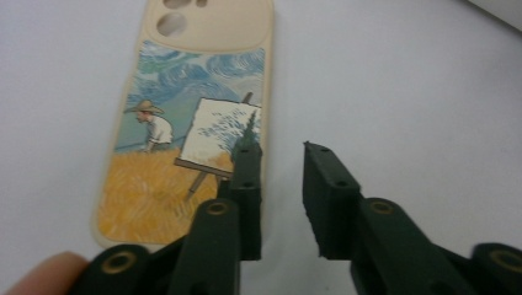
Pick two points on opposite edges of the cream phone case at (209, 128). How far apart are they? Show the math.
True span ≈ 8.1 cm
Endpoints: (122, 107), (265, 142)
Span in the image = √((265 − 122)² + (142 − 107)²) = 147 px
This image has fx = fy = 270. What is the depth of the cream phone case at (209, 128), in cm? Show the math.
Distance from the camera = focal length × true span ÷ span in the image = 270 × 8.1 ÷ 147 = 14.9 cm
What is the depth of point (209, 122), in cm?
14.6
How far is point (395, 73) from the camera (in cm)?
17.7
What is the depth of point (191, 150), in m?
0.139
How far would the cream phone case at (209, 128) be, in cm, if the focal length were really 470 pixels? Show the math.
Distance from the camera = focal length × true span ÷ span in the image = 470 × 8.1 ÷ 147 = 25.9 cm
